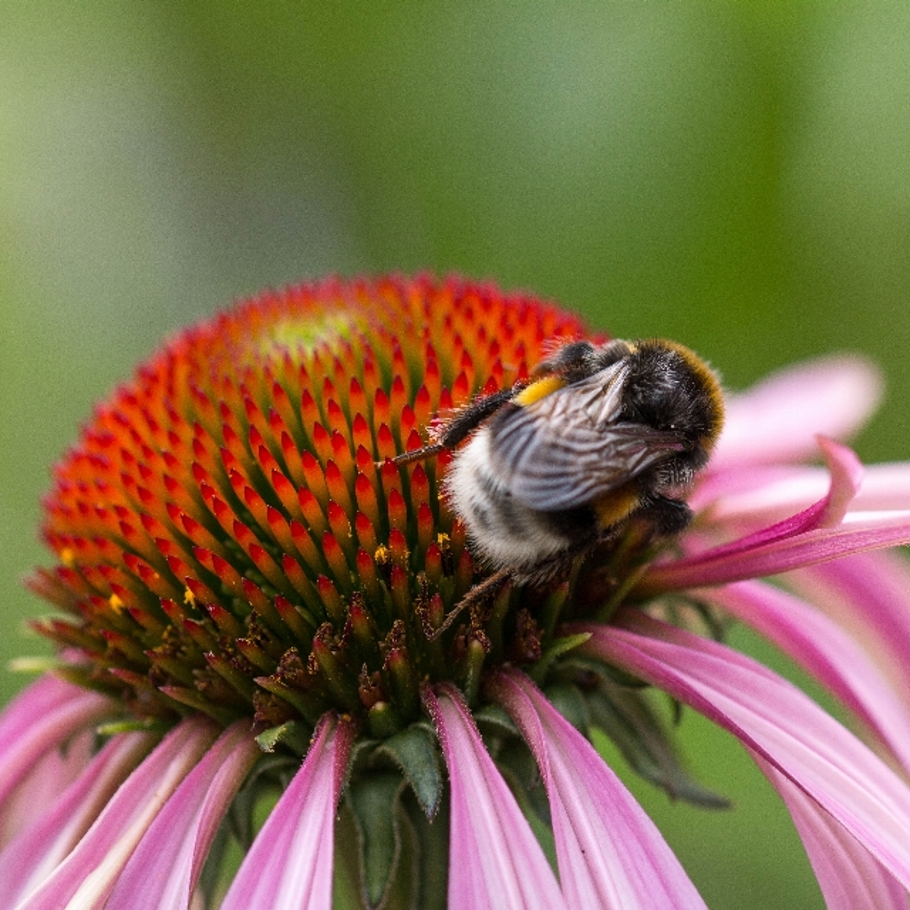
Quick one: the surface at (791, 552) nearer the lens than the surface at (616, 9)?
A) Yes
B) No
A
How far does the green sepal at pixel (647, 742) lie from the point of view of this shot?
A) 11 in
B) 5 in
C) 7 in
B
How much distance separates the camera from the bumblebee? Roughly is fine.
4 in.
